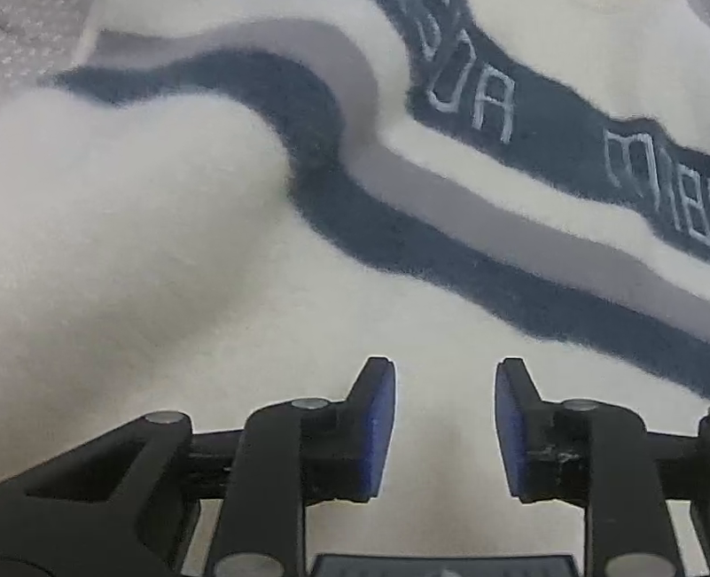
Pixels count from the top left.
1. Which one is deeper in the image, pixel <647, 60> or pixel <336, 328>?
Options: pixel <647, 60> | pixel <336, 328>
pixel <647, 60>
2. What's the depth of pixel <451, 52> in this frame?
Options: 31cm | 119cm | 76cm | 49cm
31cm
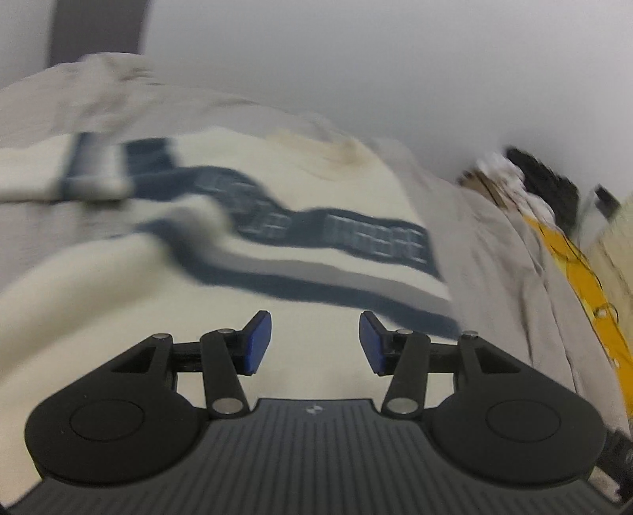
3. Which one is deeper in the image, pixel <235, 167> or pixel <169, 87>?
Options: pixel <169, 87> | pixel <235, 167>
pixel <169, 87>
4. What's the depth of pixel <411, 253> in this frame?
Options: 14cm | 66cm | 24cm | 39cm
39cm
